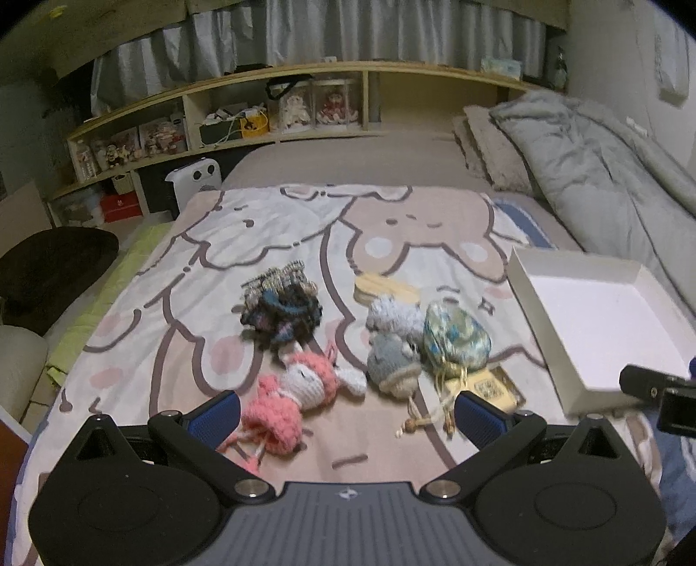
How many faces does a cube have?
Six
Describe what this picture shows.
A robot gripper is held over a bed where a pink crochet doll, some scrunchies, a gold packet and other small items lie near an open white box, with a shelf behind.
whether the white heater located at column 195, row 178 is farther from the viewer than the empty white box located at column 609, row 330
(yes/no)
yes
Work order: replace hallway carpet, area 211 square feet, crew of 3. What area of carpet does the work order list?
211 square feet
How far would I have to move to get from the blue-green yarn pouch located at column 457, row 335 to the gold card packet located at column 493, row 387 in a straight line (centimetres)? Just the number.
6.9
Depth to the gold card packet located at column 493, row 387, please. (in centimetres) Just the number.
29.7
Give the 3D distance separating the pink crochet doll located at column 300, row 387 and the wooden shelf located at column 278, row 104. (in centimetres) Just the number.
119.4
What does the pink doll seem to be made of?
Crocheted yarn
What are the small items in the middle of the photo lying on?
They are lying on a bed covered with a cartoon-print blanket.
